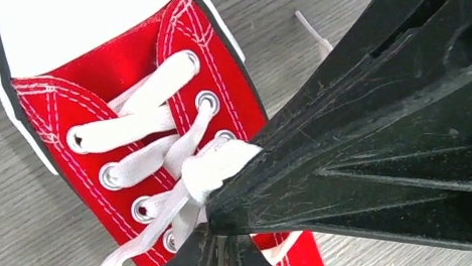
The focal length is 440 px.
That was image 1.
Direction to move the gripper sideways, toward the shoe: left.
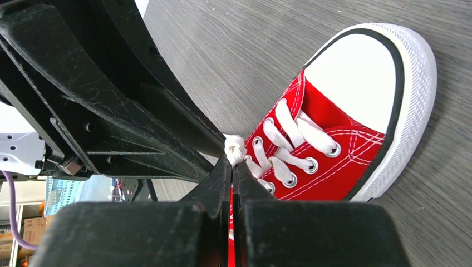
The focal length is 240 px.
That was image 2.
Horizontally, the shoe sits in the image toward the right.
